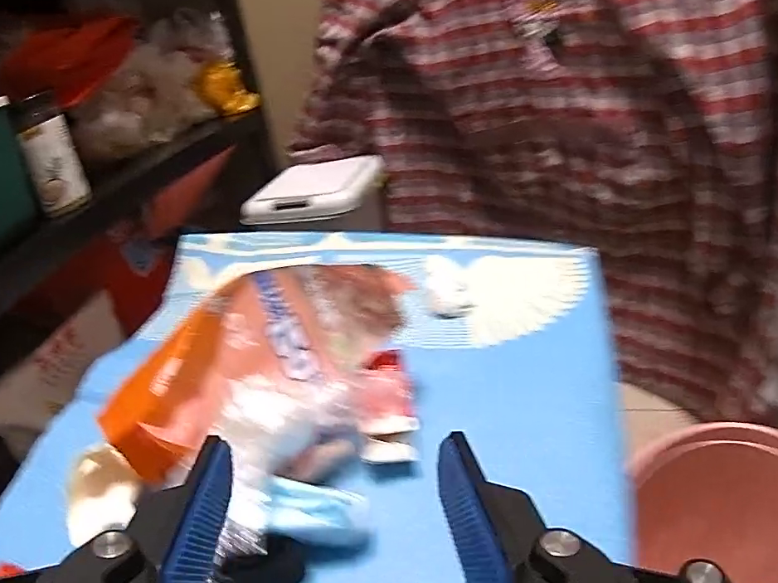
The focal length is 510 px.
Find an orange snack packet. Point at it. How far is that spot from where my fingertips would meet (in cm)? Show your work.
Where the fingertips would meet: at (337, 465), depth ≈ 12.9 cm
Orange snack packet: at (285, 324), depth ≈ 38.5 cm
Ahead = object depth - fingertip depth = 38.5 - 12.9 = 25.6 cm
Right of the fingertips ≈ -3.7 cm
Down from the fingertips ≈ -3.7 cm
Distance = √(ahead² + right² + down²) = √(25.6² + (-3.7)² + (-3.7)²) = 26.1 cm
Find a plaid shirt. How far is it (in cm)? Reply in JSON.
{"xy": [585, 66], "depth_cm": 57.2}
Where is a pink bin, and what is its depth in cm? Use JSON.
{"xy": [756, 500], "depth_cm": 32.1}
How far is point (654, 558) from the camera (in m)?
0.398
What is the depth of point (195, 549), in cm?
8.3
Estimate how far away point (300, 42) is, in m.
0.826
